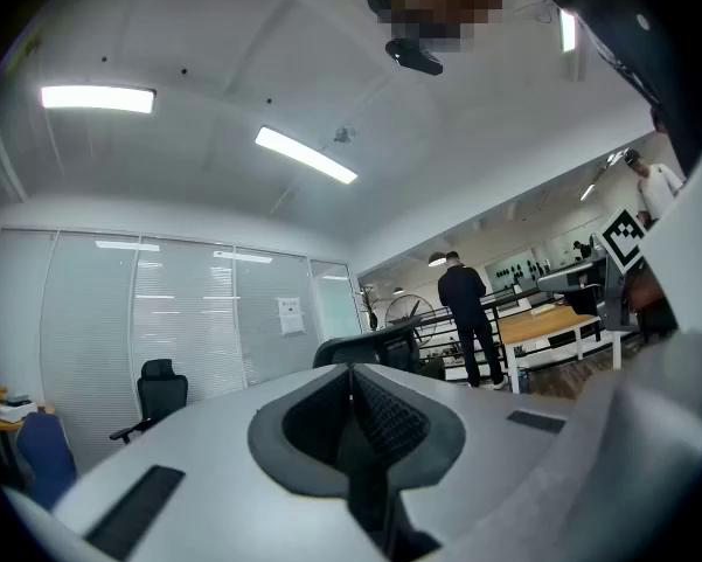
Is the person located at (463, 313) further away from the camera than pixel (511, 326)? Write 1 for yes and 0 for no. 1
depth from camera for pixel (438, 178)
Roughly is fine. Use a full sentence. Pixel (438, 178) has a depth from the camera of 2.3 meters.
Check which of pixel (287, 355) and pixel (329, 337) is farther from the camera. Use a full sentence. Comparing how far pixel (287, 355) and pixel (329, 337) are from the camera, the farther is pixel (329, 337).
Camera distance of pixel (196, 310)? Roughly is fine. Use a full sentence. Pixel (196, 310) is at a depth of 1.4 meters.
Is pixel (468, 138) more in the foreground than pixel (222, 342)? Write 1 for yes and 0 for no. 0
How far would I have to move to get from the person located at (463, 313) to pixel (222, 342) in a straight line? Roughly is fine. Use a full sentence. From the person located at (463, 313) to pixel (222, 342) it is 2.6 meters.
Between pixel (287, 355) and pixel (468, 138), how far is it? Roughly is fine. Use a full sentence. A string stretched from pixel (468, 138) to pixel (287, 355) would measure 3.9 meters.
